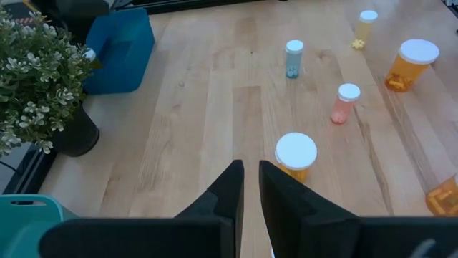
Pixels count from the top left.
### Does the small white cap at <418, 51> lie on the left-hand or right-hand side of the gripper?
Hmm, right.

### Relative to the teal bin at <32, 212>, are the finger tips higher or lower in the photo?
The finger tips are higher in the photo.

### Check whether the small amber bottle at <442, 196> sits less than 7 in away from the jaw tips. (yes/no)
No.

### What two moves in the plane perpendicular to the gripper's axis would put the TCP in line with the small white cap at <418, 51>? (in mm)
Go 246 mm to the right and 51 mm up.

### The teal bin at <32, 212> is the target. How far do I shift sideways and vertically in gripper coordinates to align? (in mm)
In the gripper's frame, pointing the fingers straight at the teal bin at <32, 212> calls for a shift of 264 mm to the left and 142 mm down.

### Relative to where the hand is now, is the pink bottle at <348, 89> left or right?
The pink bottle at <348, 89>? right.

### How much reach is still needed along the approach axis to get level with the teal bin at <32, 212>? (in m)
Roughly 0.143 m ahead of the tips.

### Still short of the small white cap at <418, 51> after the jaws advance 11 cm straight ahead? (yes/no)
Yes.

